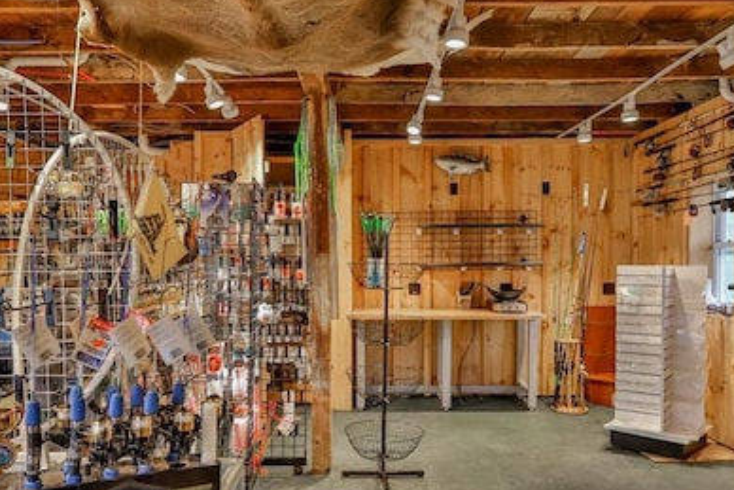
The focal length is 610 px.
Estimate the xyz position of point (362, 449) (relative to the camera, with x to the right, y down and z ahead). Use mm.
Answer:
(-37, 1566, 4552)

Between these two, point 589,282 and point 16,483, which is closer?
point 16,483

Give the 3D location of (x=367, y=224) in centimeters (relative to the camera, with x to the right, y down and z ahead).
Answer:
(1, -20, 624)

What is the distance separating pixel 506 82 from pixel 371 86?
102 centimetres

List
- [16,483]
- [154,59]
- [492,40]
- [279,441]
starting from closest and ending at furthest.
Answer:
[16,483] → [154,59] → [492,40] → [279,441]

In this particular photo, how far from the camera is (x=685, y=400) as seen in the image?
464 centimetres

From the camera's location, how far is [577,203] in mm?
6709

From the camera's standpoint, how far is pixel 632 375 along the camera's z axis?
471 cm

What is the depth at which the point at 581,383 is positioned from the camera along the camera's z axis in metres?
6.08

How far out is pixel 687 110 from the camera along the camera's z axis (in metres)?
5.59

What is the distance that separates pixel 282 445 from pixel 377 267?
2.24m

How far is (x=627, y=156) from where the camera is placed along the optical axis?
21.9 ft

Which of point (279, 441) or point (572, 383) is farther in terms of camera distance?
point (572, 383)

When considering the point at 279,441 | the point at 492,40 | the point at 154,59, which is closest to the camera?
the point at 154,59

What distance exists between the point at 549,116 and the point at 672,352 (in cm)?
245

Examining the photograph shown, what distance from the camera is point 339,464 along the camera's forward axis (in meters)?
4.33

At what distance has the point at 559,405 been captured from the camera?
19.7ft

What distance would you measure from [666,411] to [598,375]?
1733 millimetres

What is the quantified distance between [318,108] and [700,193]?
11.4 ft

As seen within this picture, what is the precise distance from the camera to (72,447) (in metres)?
1.33

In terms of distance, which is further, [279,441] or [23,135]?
[279,441]

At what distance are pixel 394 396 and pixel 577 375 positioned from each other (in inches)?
74.9

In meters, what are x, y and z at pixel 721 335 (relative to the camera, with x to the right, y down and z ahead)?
(2.89, 0.75, 4.94)
